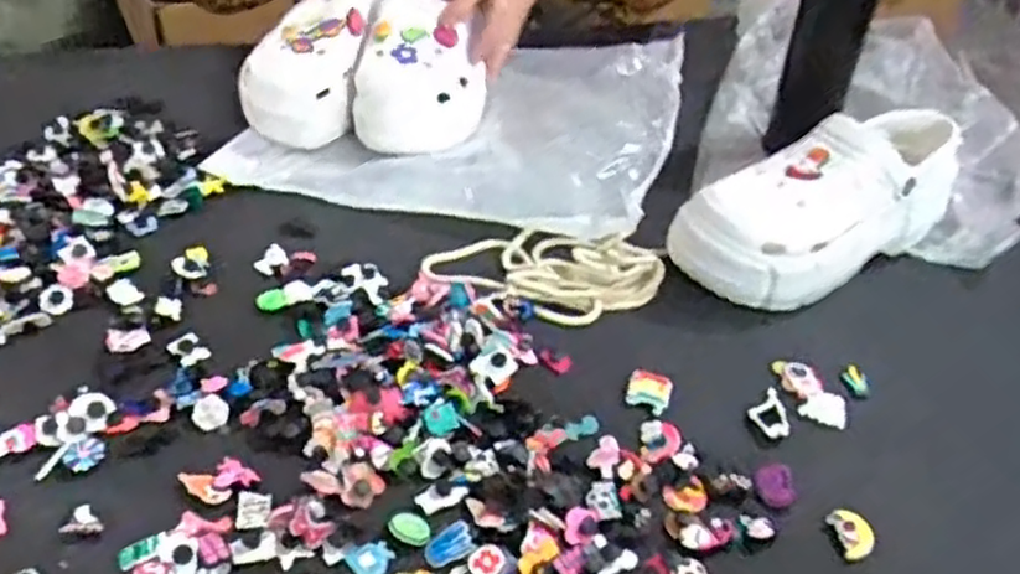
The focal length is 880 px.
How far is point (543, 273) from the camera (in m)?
0.678
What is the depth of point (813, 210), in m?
0.645
